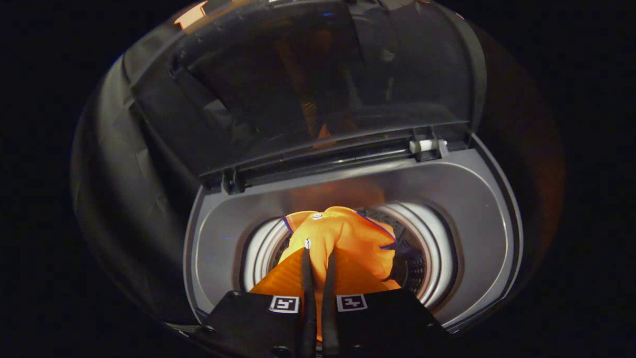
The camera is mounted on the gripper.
Say whether point x=347, y=262 is located less than 0.04 meters from the camera that shot this. (Y/N) Answer: N
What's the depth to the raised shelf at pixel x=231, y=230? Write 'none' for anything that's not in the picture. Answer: none
Point to the washing machine drum. Write 'none' for anything that's not in the picture. Answer: x=429, y=248
Distance of point x=243, y=155 relative to point x=426, y=153? Answer: ~0.222 meters
